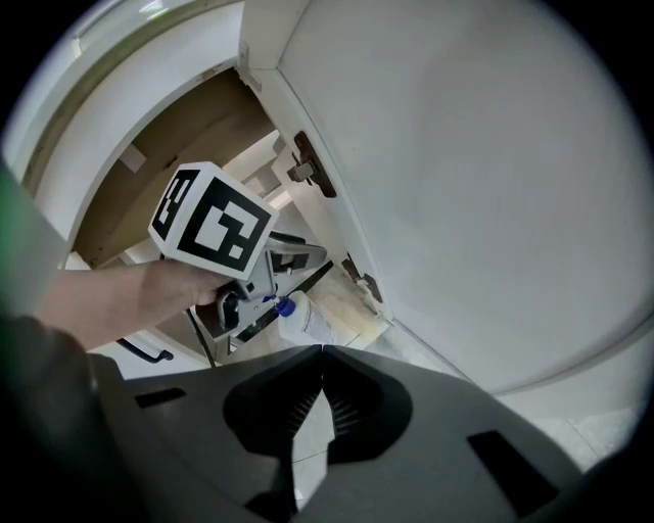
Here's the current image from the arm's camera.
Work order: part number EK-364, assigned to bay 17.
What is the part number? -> The part number is EK-364.
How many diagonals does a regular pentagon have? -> A regular pentagon has five diagonals.
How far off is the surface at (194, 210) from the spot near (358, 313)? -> around 36.3 cm
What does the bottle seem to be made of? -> Plastic
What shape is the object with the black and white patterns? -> It is roughly a cube with cut-off corners.
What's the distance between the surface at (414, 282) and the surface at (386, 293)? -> around 8.2 cm
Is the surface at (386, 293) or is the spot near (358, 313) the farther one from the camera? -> the spot near (358, 313)
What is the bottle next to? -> The hand-held device with the marker block
